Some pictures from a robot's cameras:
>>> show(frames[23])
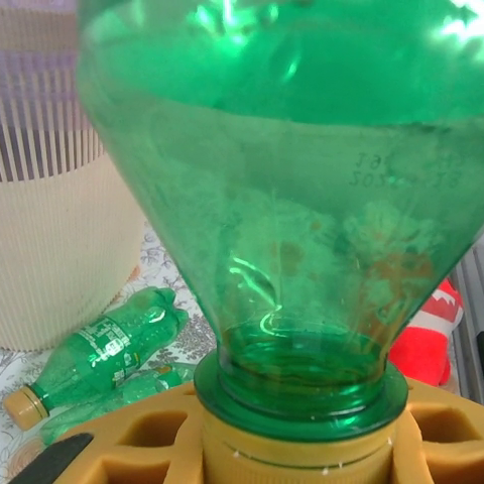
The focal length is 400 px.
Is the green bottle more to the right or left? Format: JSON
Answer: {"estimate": "left"}
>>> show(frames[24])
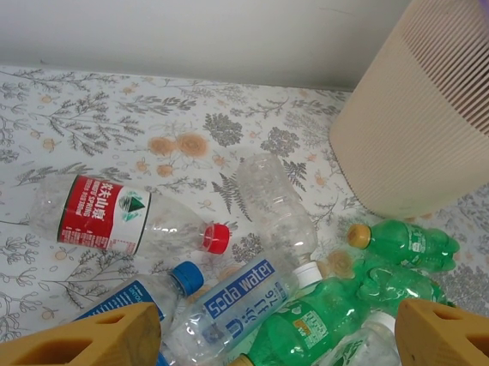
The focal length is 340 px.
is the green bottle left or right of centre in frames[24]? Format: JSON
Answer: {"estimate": "right"}
